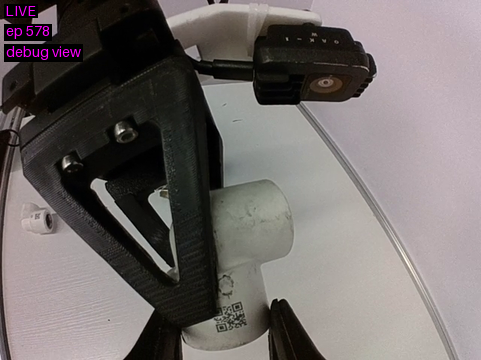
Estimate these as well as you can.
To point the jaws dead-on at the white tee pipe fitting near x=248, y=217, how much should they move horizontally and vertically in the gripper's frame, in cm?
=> right: 0.2 centimeters, up: 3.9 centimeters
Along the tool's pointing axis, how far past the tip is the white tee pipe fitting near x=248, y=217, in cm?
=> 1.0 centimeters
